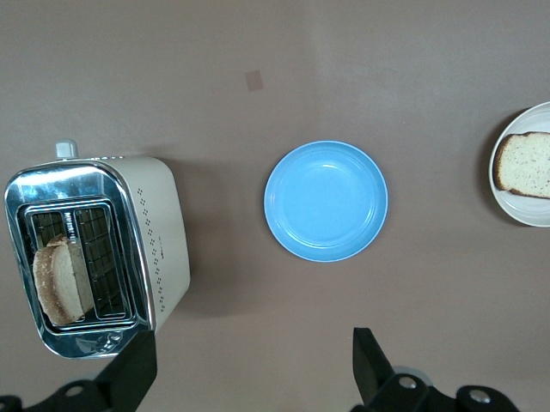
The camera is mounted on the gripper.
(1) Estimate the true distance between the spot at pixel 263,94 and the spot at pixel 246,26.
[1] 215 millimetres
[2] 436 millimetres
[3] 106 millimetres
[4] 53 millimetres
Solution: 3
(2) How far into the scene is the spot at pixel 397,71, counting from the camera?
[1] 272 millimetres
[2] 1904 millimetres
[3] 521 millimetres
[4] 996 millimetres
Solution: 3
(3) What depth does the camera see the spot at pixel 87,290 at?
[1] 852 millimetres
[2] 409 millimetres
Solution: 2
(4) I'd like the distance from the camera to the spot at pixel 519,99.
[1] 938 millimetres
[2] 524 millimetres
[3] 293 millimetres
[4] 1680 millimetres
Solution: 2
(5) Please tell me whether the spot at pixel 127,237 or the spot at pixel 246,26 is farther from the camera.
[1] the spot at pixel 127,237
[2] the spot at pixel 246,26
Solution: 2
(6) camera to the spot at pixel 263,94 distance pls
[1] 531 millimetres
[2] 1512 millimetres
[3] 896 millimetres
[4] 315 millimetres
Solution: 1
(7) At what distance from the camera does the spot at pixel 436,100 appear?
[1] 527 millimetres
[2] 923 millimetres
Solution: 1
